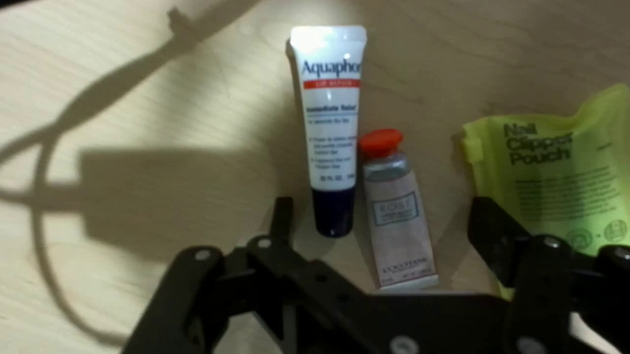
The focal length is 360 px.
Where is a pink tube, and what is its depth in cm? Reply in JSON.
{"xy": [401, 228], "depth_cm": 15.7}
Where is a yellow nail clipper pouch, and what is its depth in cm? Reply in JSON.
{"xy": [556, 172], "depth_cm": 14.5}
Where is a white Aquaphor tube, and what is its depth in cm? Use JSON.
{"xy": [331, 123], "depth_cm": 13.8}
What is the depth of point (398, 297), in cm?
9.5
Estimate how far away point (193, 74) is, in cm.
14.8
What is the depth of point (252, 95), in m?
0.150
